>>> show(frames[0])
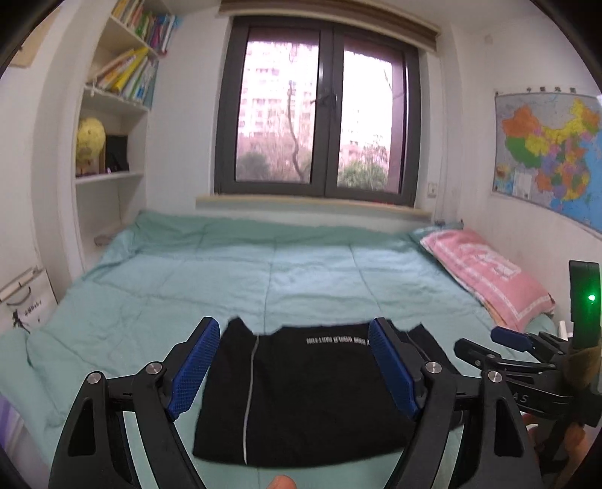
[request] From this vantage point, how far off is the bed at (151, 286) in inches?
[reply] 24.8 inches
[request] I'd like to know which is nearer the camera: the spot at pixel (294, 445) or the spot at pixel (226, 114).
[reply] the spot at pixel (294, 445)
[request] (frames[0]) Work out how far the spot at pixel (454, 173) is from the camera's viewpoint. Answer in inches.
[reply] 42.0 inches
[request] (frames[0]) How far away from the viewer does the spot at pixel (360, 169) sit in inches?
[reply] 49.6 inches
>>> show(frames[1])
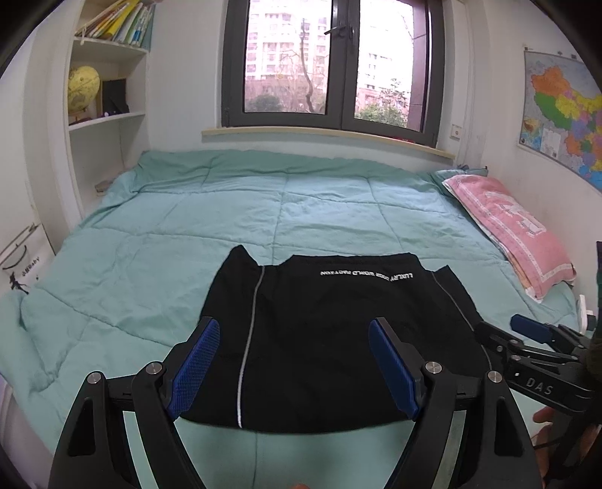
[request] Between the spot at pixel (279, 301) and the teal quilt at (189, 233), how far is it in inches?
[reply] 13.4 inches
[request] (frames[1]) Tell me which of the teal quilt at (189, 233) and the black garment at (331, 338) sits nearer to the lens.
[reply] the black garment
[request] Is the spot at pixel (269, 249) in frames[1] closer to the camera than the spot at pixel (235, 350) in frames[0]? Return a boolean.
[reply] false
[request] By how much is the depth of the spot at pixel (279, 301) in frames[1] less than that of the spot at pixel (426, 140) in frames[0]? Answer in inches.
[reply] 28.8 inches
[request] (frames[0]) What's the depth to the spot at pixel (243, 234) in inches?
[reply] 42.5 inches
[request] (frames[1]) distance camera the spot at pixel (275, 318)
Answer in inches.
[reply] 14.0 inches
